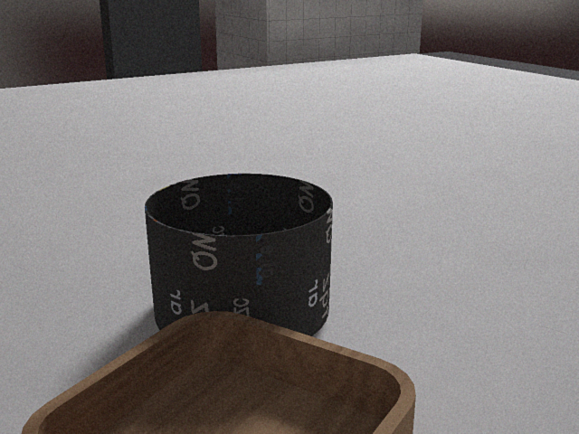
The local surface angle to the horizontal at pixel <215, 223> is 89°.
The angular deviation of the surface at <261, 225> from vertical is 1°.
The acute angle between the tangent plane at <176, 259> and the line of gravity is 0°.
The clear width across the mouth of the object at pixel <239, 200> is 0.098 metres.
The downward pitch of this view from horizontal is 21°.
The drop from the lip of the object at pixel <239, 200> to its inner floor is 0.063 metres.
